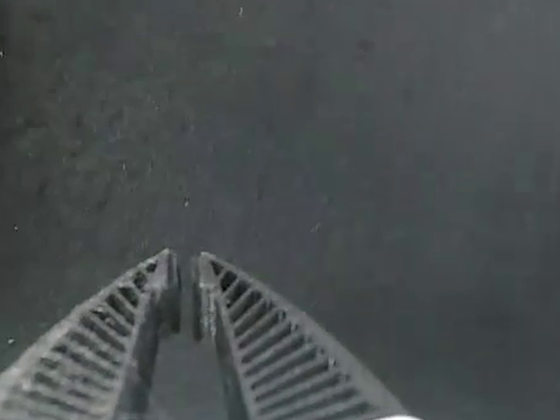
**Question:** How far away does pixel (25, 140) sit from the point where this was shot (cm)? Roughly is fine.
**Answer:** 23

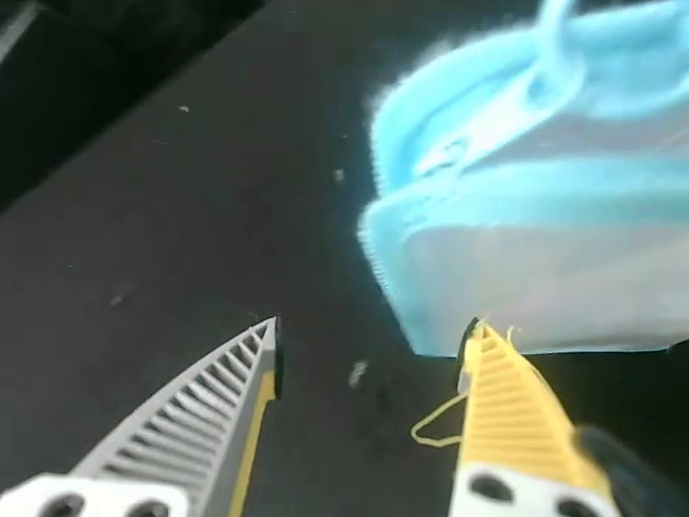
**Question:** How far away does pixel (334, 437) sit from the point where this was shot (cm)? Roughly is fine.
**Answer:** 31

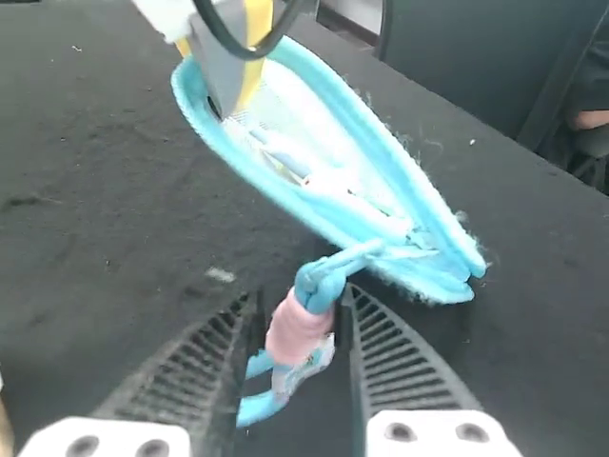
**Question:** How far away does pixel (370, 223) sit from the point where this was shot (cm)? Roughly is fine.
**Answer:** 15

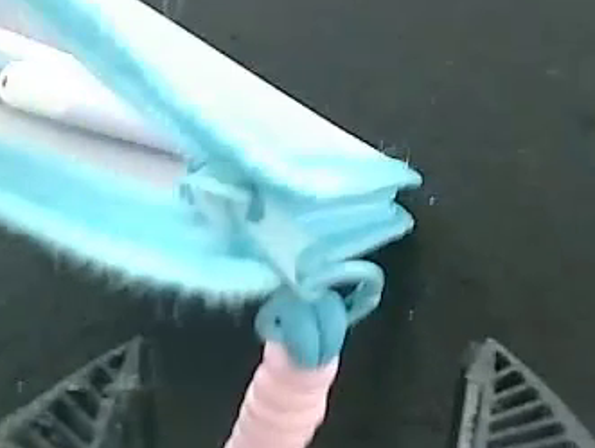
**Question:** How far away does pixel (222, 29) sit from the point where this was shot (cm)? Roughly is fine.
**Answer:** 34

